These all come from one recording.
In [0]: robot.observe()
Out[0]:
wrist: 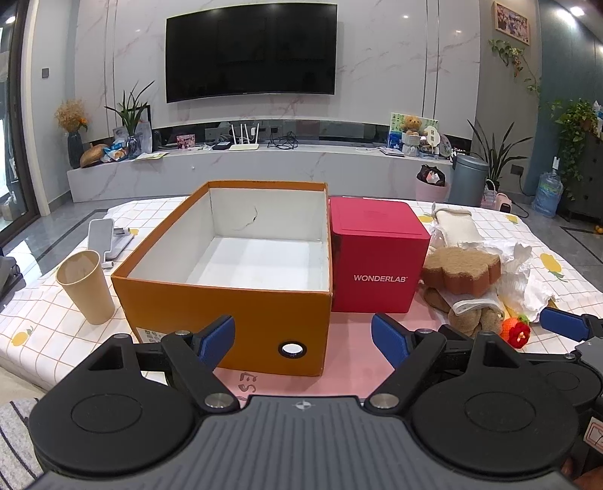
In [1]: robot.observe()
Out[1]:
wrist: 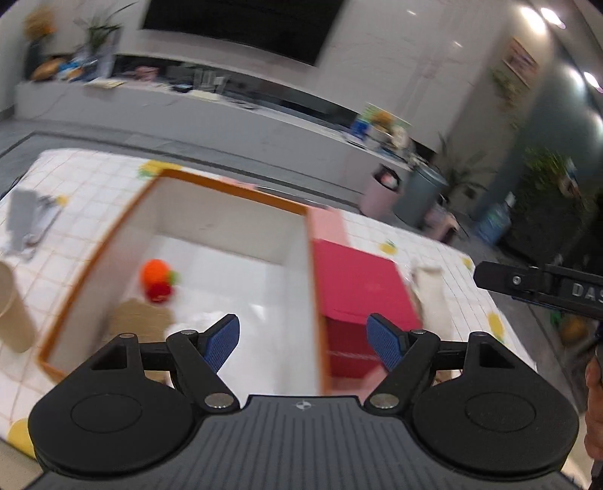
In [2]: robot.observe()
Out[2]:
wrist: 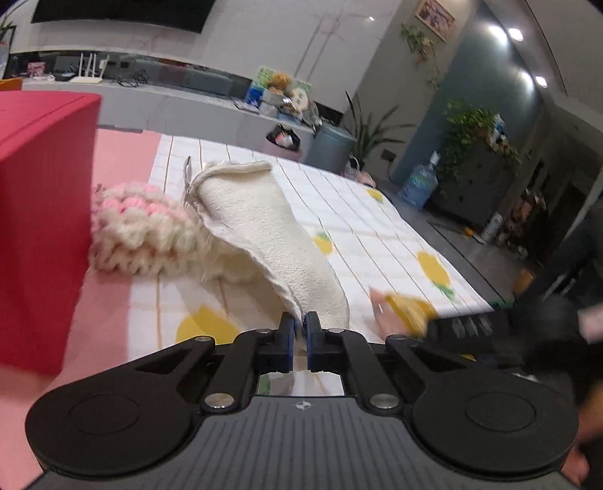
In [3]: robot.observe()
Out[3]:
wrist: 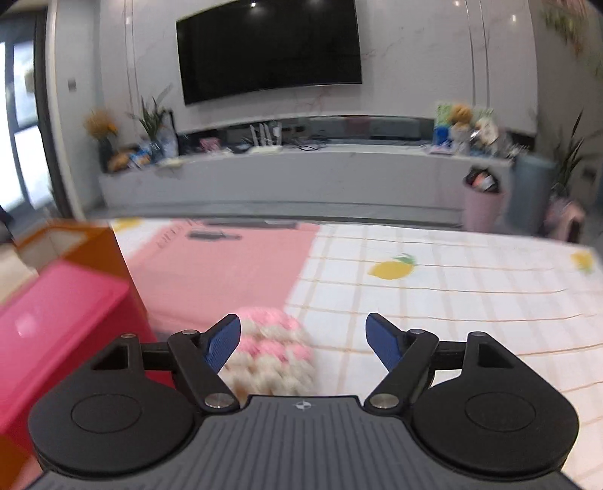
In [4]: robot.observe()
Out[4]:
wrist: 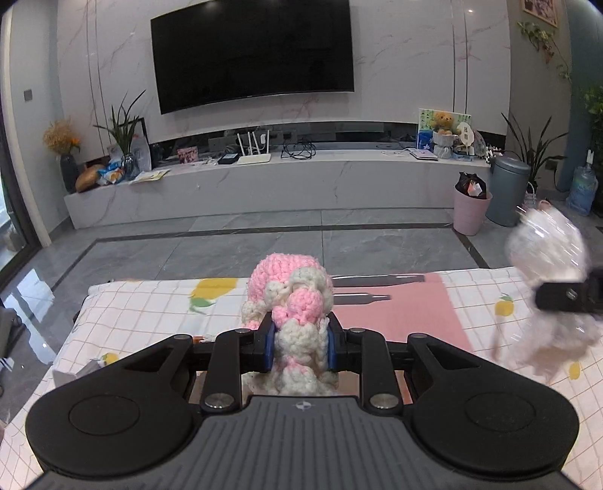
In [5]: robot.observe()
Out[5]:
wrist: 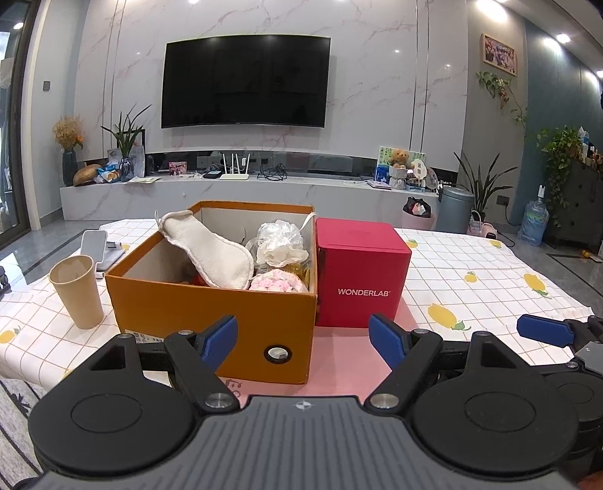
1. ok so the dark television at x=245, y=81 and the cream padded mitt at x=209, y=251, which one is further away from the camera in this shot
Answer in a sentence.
That's the dark television.
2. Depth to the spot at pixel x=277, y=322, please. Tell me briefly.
Somewhere near 9.4 inches.
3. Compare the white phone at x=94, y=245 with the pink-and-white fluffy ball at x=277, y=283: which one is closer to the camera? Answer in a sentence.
The pink-and-white fluffy ball sits closer.
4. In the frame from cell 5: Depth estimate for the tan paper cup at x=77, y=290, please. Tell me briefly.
Approximately 10.9 inches.
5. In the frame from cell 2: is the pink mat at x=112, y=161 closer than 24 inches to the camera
Yes.
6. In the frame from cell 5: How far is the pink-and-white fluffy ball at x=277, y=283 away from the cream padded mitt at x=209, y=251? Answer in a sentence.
The distance is about 4.5 inches.
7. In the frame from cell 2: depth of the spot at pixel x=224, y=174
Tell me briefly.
6.7 inches or so.
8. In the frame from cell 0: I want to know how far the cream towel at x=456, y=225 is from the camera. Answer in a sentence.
The depth is 16.8 inches.
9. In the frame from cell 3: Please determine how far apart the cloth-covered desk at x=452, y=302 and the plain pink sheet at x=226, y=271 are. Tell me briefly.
Looks like 11.0 inches.
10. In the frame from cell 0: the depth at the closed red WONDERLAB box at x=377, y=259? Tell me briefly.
Estimated at 12.1 inches.
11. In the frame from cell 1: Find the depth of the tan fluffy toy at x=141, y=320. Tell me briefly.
Roughly 9.5 inches.
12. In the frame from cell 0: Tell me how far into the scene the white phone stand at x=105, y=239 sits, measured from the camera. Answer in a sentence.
It's about 16.1 inches away.
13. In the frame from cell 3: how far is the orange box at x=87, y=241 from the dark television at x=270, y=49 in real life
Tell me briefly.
roughly 63.8 inches
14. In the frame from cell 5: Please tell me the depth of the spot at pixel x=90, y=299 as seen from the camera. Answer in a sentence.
I'd say 11.7 inches.
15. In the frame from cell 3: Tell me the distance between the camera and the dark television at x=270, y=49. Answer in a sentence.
It's 52.2 inches away.
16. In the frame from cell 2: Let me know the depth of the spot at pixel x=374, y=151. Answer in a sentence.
The camera is 85.7 inches from the spot at pixel x=374, y=151.
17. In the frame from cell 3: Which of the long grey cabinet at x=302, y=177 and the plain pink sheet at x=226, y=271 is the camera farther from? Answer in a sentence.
The more distant is the long grey cabinet.
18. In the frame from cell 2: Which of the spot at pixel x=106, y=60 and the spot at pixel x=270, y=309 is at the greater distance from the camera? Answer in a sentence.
The spot at pixel x=106, y=60 sits farther back.
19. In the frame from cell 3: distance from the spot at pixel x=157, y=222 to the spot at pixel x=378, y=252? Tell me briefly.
17.4 inches
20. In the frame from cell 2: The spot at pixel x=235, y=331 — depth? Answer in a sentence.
The spot at pixel x=235, y=331 sits about 7.0 inches away.
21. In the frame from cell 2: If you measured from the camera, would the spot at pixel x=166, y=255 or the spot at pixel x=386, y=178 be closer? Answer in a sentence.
I'd say the spot at pixel x=166, y=255.
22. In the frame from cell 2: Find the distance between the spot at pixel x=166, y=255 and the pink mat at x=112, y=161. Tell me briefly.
roughly 7.6 inches
